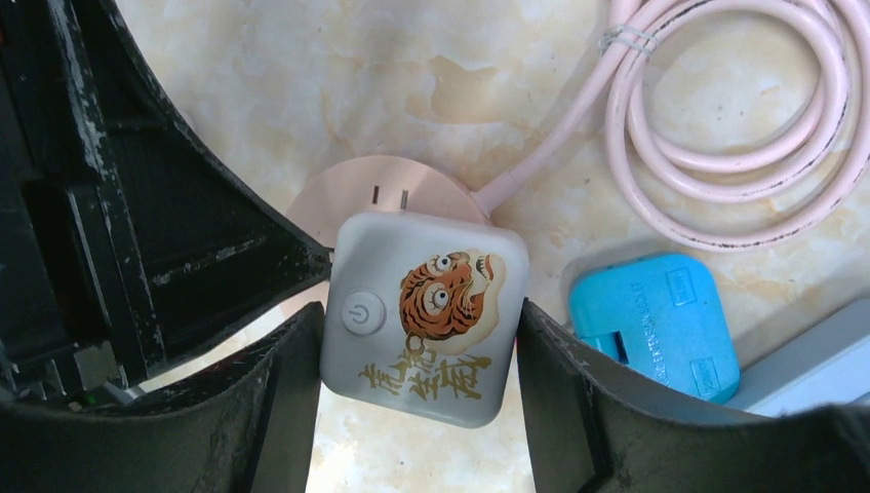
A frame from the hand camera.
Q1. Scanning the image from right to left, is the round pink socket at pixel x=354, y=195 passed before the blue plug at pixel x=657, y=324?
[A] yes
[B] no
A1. [B]

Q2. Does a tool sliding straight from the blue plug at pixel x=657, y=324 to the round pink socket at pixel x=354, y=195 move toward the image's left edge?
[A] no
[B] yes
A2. [B]

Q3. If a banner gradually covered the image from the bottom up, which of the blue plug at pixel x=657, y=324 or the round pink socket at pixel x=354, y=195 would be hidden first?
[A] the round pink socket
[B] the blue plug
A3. [B]

